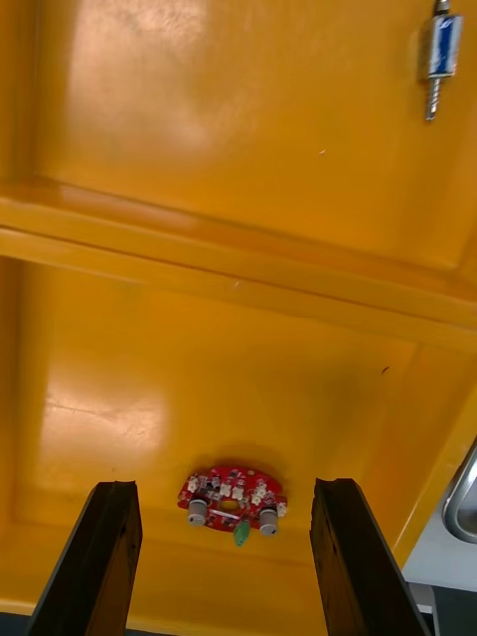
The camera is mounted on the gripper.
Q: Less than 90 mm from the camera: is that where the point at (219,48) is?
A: no
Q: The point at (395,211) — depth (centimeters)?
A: 26.4 cm
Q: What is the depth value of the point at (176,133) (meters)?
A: 0.247 m
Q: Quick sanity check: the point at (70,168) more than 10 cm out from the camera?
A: yes
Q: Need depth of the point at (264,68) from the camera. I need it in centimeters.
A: 23.5 cm
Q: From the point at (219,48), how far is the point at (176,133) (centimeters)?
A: 5.5 cm
